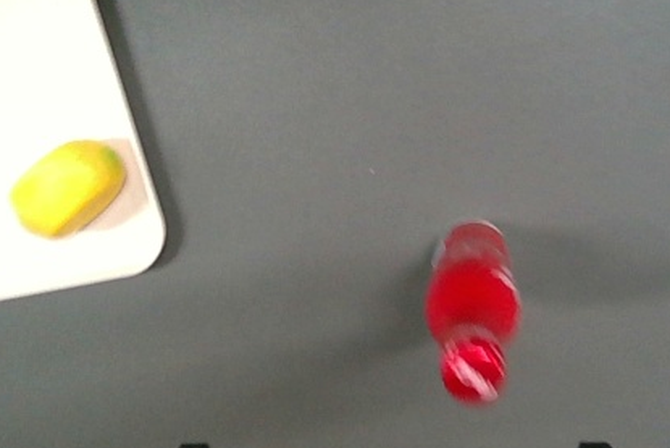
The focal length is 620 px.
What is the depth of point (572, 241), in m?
0.424
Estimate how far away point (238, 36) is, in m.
0.398
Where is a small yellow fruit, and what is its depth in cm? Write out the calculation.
Pixel: (67, 190)
Edge pixels: (27, 228), (108, 147)
Size in pixels = √((108 - 27)² + (228 - 147)²) = 115 px
Real size ≈ 7.2 cm
Depth = focal length × real size / size in pixels = 620 × 7.2 / 115 = 38.8 cm
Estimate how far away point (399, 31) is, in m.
0.394
